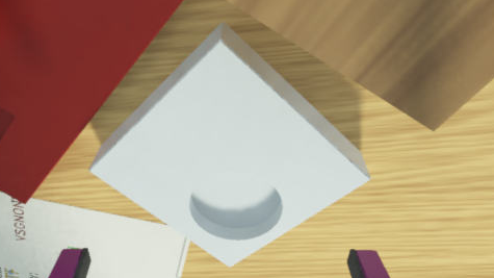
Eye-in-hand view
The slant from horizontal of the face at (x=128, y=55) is 0°.
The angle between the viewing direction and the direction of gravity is 34°.
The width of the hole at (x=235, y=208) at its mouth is 3.6 cm.
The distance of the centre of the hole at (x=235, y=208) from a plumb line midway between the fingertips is 0.5 cm.
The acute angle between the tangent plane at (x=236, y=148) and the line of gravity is 90°.
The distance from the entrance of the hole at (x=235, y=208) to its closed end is 0.7 cm.
